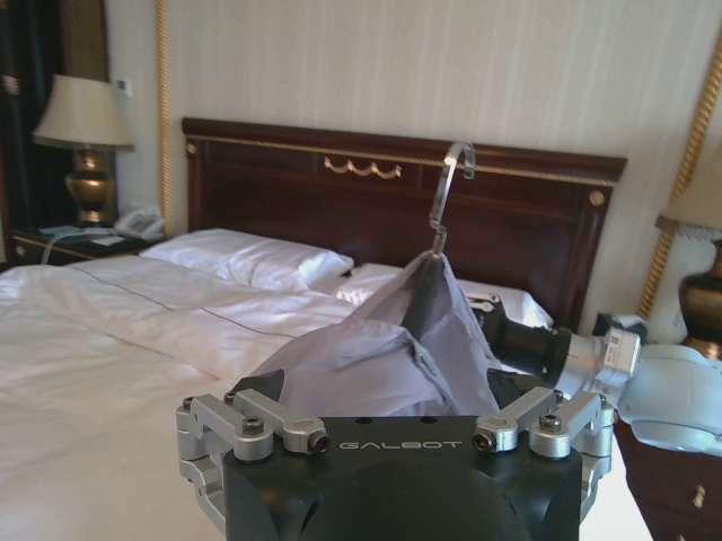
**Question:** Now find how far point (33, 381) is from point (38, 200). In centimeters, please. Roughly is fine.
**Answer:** roughly 286cm

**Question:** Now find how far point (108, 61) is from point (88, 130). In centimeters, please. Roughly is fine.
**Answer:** roughly 54cm

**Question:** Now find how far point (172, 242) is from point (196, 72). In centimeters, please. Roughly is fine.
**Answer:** roughly 89cm

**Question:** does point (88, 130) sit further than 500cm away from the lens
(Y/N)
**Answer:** N

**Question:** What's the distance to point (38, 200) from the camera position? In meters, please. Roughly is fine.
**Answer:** Depth: 3.18m.

